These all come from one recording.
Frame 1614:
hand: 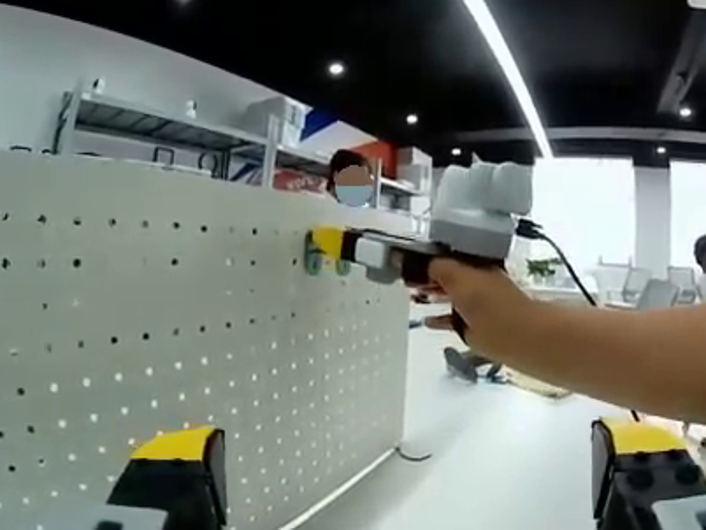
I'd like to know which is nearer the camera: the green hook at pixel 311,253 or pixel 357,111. The green hook at pixel 311,253
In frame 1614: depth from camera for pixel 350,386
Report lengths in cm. Roughly 44.0 centimeters
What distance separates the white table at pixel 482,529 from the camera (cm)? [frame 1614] Roughly 33.7 centimeters
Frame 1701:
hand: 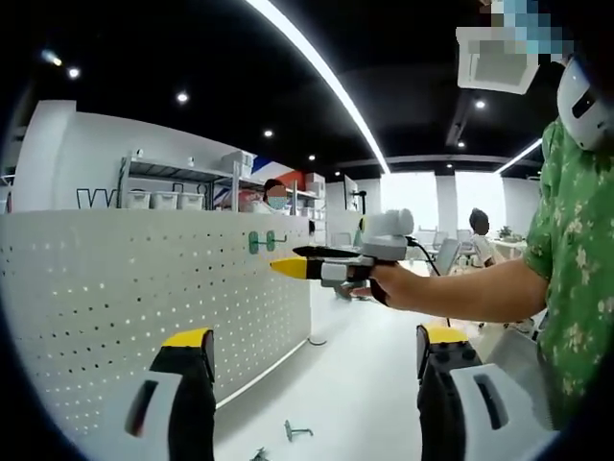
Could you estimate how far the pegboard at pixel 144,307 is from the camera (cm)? Roughly 18.6 centimeters
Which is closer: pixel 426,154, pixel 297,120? Pixel 297,120
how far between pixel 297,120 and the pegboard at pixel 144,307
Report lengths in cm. Roughly 360.1 centimeters
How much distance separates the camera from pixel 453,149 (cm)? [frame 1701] Roughly 372.7 centimeters
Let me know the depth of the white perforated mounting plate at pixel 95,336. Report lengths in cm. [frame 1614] Roughly 19.9 centimeters
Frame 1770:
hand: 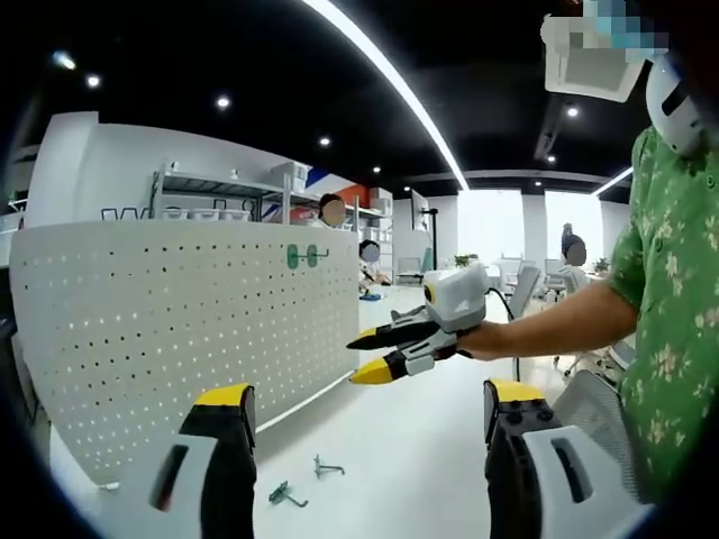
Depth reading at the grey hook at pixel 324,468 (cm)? Roughly 27.0 centimeters
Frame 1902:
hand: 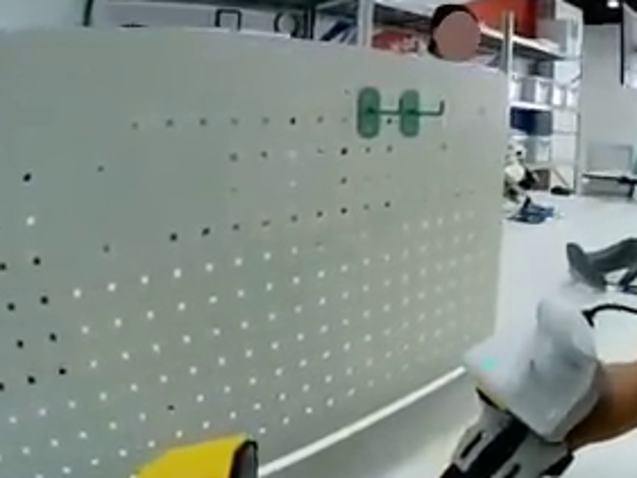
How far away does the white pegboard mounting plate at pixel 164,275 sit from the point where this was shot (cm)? Roughly 33.4 centimeters
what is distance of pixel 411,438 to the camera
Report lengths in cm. Roughly 45.1 centimeters
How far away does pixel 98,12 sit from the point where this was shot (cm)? Roughly 170.8 centimeters
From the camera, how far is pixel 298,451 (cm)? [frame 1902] Roughly 43.6 centimeters
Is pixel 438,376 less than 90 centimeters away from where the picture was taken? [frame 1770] Yes
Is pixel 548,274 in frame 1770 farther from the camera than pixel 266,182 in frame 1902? Yes
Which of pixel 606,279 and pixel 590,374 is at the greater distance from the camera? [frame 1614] Pixel 606,279
